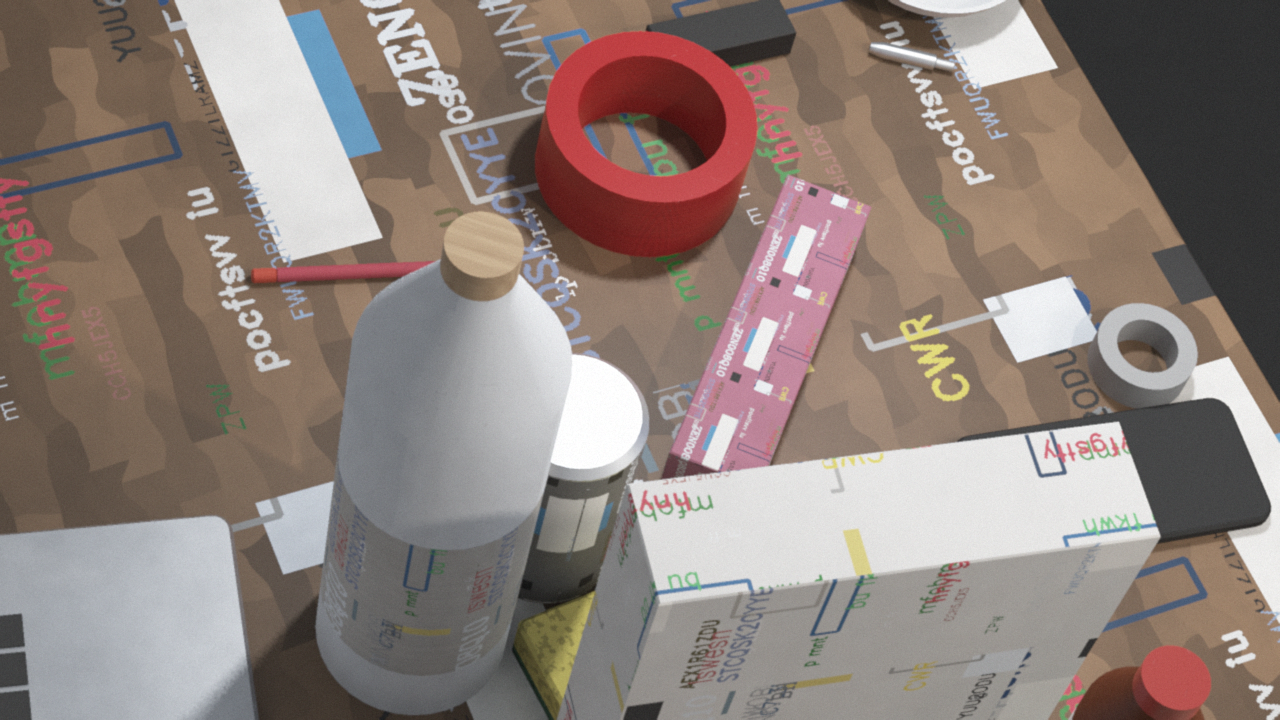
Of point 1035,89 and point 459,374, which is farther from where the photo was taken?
point 1035,89

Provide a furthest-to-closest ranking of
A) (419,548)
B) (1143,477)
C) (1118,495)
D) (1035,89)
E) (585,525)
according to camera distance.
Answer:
(1035,89) > (1143,477) > (585,525) > (419,548) > (1118,495)

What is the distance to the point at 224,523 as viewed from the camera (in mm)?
1343

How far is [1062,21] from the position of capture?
8.186 feet

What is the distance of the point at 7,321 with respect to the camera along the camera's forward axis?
55.01 inches

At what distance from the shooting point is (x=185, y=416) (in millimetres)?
1384

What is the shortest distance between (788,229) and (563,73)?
0.139 meters

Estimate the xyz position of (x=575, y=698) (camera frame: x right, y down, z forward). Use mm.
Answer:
(-26, 137, 1182)

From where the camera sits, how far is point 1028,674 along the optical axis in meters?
1.164

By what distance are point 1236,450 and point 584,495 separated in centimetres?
37.2

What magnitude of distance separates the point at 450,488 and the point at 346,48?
43.4 cm

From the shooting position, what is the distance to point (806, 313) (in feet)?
4.682

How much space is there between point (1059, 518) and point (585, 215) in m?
0.444

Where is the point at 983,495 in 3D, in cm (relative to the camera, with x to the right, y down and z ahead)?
(12.7, 5.0, 107.7)

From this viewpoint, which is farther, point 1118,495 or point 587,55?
point 587,55

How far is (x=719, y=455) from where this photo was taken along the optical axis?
1.375 metres

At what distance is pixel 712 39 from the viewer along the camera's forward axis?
1534mm
